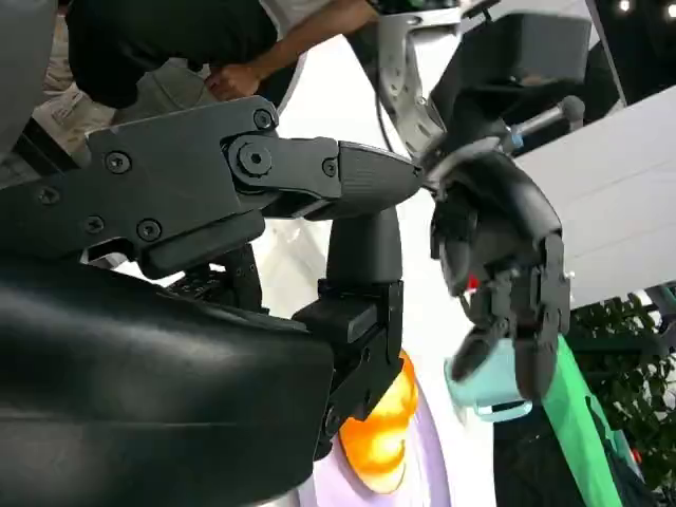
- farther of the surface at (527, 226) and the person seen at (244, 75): the person seen at (244, 75)
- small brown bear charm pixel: can't see any small brown bear charm
